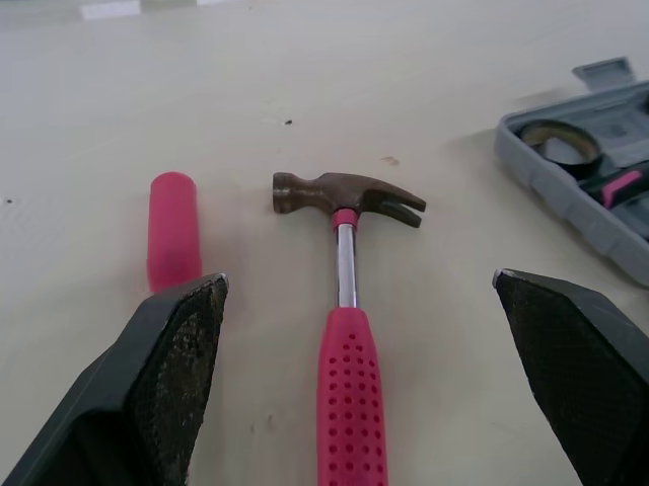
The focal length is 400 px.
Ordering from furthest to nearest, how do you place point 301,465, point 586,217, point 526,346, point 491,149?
point 491,149
point 586,217
point 301,465
point 526,346

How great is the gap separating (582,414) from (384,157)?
0.17m

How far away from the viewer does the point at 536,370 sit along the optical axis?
0.09 metres

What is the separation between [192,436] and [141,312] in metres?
0.03

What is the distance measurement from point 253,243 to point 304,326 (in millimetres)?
48

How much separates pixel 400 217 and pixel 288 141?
0.08m

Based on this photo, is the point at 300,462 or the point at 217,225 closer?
the point at 300,462

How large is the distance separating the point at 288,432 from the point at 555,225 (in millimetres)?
150

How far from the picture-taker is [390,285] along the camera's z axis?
16.6 centimetres

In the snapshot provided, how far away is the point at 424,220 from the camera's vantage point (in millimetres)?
190

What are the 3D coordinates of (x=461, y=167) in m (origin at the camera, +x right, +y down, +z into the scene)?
(0.071, -0.041, 0.213)

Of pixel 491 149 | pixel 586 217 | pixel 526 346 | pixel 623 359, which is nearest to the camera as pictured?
pixel 623 359

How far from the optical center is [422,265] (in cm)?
17.2

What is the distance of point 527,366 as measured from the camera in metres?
0.09

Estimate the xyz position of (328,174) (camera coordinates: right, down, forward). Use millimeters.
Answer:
(0, -35, 197)

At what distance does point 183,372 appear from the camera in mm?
72

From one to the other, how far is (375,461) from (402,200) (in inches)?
4.58

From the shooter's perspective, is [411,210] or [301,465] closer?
[301,465]

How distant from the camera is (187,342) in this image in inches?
2.93

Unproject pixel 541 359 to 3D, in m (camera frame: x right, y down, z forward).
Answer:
(0.044, 0.024, 0.083)

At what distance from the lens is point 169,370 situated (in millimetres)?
66

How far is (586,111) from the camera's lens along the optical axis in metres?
0.24

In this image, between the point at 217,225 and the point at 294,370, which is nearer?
the point at 294,370
